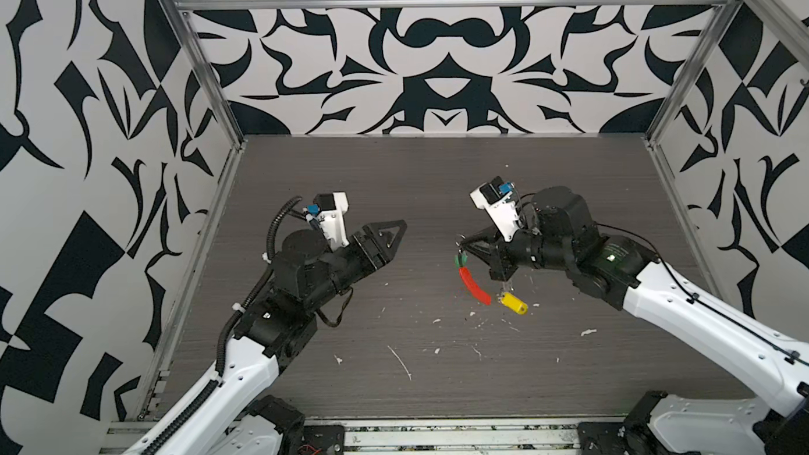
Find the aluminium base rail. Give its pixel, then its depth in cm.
(378, 450), 76.2 cm
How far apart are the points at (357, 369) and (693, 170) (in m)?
0.945
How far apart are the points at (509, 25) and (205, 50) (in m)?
0.728
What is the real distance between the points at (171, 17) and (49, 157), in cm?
45.2
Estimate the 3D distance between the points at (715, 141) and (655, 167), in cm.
19.6
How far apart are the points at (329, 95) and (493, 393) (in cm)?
81.4
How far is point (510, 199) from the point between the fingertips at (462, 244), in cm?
12.9
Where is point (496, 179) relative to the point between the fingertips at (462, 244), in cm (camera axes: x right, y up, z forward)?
4.3, 10.8, -8.7
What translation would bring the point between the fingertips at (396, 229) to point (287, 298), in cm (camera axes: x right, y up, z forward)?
-13.0, -7.2, -16.6
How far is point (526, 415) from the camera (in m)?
0.790
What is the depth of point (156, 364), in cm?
89.2
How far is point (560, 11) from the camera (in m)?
1.004
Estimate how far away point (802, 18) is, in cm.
79.2
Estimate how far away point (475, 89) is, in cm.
116.1
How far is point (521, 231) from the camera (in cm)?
66.0
